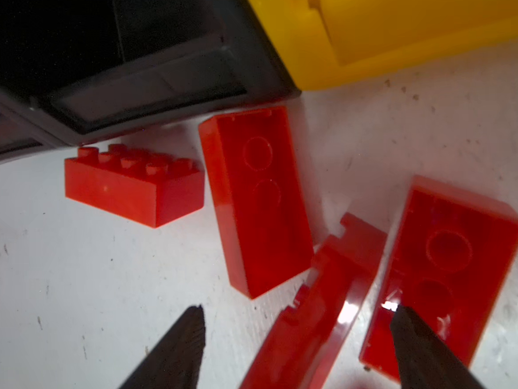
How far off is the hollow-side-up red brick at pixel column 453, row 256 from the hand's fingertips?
Around 53 mm.
